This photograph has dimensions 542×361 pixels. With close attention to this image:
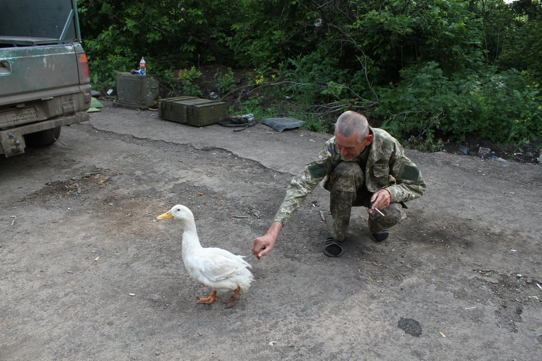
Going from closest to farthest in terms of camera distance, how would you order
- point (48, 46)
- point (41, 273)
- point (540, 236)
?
1. point (41, 273)
2. point (540, 236)
3. point (48, 46)

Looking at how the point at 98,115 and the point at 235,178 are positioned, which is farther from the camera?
the point at 98,115

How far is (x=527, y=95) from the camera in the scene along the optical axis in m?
6.54

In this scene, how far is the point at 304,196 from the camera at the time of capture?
311 centimetres

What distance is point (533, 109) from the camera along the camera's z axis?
21.1ft

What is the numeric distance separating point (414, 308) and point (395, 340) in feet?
1.20

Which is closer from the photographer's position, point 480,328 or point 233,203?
point 480,328

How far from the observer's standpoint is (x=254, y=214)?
4.16 meters

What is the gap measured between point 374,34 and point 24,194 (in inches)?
257

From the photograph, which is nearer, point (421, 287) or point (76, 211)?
point (421, 287)

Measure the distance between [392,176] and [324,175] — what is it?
534 mm

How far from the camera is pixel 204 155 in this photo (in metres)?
5.89

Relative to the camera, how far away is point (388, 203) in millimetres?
3039

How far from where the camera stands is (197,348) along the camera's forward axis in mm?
2471

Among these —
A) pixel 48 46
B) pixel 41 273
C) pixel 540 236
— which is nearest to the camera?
pixel 41 273

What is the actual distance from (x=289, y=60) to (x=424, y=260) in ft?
21.0

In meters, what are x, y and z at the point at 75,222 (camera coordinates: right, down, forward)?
(-1.83, 0.39, 4.00)

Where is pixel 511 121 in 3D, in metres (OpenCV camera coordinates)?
(3.57, -0.87, 6.33)

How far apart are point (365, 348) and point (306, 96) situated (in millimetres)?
6414

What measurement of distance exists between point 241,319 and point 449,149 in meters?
4.88

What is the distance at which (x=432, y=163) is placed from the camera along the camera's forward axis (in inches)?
225

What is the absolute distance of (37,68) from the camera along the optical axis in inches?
187

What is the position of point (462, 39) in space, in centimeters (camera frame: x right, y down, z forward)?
(355, -262, 793)
